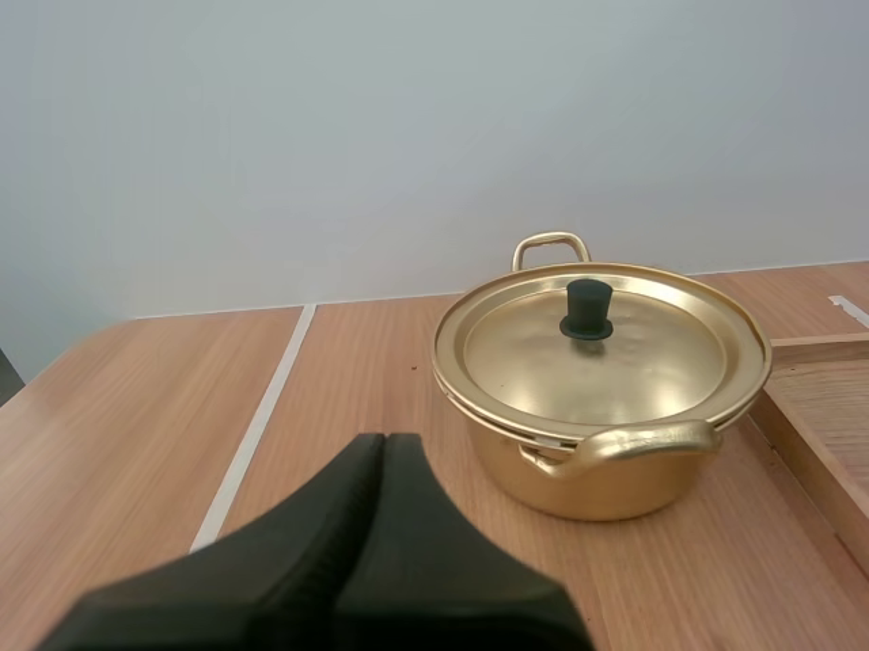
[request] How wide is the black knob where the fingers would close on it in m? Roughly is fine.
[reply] Probably around 0.02 metres.
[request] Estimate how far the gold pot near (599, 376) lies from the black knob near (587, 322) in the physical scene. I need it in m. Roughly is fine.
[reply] ~0.03 metres
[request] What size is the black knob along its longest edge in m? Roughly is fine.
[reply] About 0.03 metres, I think.
